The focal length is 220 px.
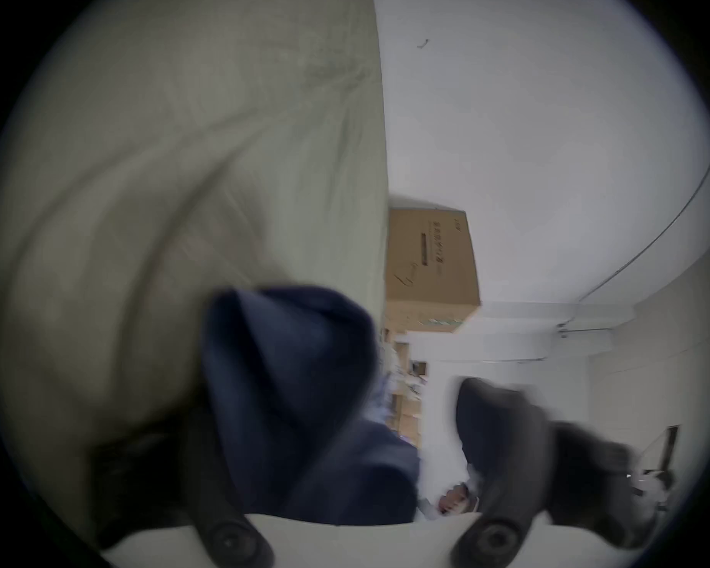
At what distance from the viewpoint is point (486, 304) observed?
2.448 meters

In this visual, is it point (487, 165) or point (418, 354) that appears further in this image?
point (418, 354)

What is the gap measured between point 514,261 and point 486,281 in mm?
423

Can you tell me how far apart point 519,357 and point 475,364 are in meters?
0.909

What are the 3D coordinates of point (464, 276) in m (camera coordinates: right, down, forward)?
(0.558, -0.037, 1.024)

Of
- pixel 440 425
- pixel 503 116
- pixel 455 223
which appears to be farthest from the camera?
pixel 440 425

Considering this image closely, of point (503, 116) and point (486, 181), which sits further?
point (486, 181)

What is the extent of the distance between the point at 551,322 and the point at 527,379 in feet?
3.743

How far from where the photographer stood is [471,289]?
3.243ft

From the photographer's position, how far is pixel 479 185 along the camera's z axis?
986 mm

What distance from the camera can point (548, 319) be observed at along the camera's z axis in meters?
2.259

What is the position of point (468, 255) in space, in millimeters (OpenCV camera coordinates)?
(618, -159, 1078)

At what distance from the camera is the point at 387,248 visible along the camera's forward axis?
45.09 inches

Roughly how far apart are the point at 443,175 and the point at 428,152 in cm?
17.0

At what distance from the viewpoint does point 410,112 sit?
711 millimetres

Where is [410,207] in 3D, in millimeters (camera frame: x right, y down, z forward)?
(335, -468, 1258)

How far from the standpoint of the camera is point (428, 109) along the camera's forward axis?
680 mm

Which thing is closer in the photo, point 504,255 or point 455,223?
point 455,223

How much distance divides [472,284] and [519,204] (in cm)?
62.3

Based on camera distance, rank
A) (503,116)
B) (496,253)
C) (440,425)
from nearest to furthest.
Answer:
(503,116), (496,253), (440,425)

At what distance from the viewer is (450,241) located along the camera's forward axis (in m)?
1.126

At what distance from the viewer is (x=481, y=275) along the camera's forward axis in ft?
6.038

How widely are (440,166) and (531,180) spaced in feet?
1.753
